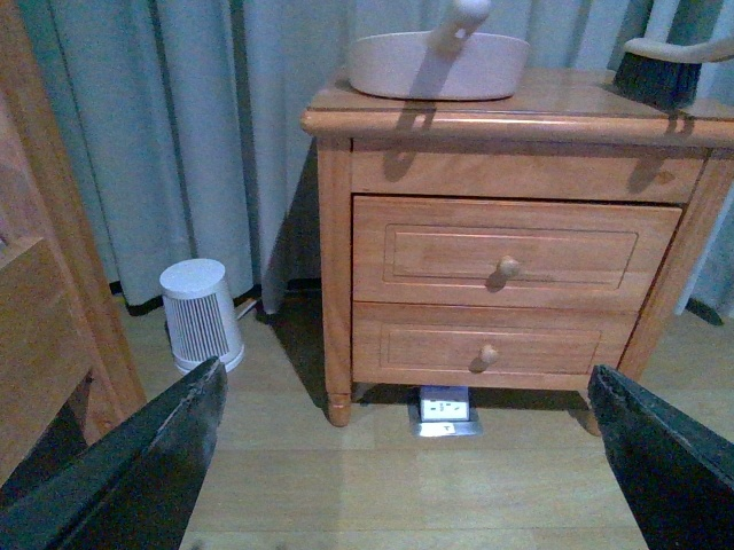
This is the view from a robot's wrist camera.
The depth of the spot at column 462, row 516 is 0.617 metres.
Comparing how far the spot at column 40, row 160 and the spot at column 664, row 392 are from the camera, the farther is the spot at column 664, row 392.
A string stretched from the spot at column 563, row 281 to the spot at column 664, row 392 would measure 0.396 metres.
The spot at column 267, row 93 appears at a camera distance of 0.767 metres.
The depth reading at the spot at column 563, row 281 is 0.573 metres.
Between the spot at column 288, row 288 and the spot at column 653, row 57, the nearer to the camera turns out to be the spot at column 653, row 57.
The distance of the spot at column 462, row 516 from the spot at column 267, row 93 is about 0.717 metres.
